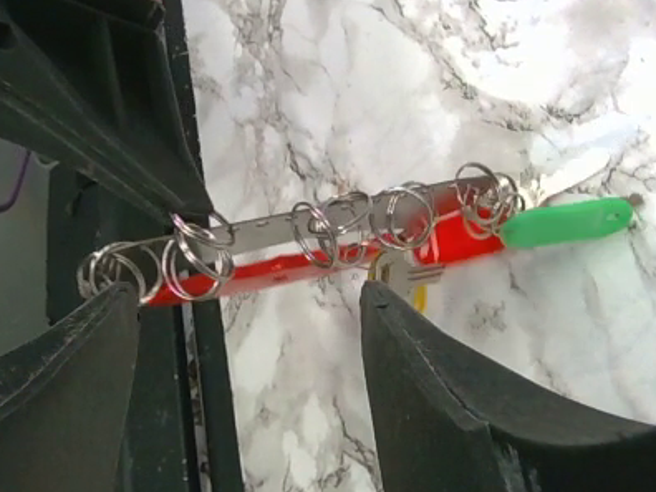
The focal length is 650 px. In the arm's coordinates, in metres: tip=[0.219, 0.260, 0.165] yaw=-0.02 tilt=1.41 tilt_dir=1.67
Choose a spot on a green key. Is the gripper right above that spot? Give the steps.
Green key: pixel (593, 219)
Going straight down, the gripper lands at: (489, 406)
Error right in the picture: about 0.057 m
Error up in the picture: about 0.057 m
Picture right, in the arm's axes = (cos(yaw), sin(yaw)) = (cos(-0.02), sin(-0.02)) = (1.000, -0.020)
Picture up, in the arm's axes = (-sin(yaw), cos(yaw)) = (0.020, 1.000)
Move = error right * picture right + error up * picture up = 0.057 * (1.000, -0.020) + 0.057 * (0.020, 1.000) = (0.058, 0.056) m
Target = tip + move = (0.219, 0.260) + (0.058, 0.056) = (0.277, 0.316) m
Distance to move = sqrt(0.058^2 + 0.056^2) = 0.081 m
Lined up (within 0.02 m)? 0.081 >= 0.02, so no
